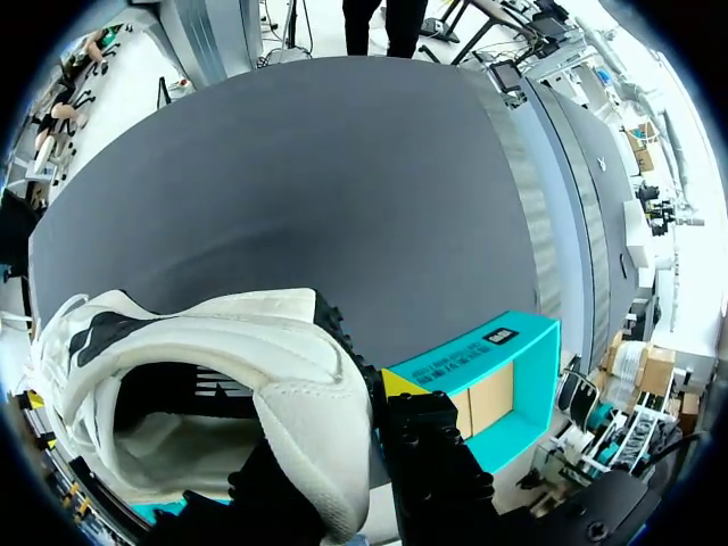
[INFO] the spot at (360, 338) range from camera (cm): 39
[INFO] the spot at (390, 145) range from camera (cm): 39
[INFO] the spot at (453, 327) range from camera (cm): 43
[INFO] the spot at (362, 98) range from camera (cm): 38
[INFO] the spot at (289, 89) range from camera (cm): 35
[INFO] the spot at (266, 135) range from camera (cm): 34
[INFO] lens-to-spot at (372, 107) distance (cm): 38
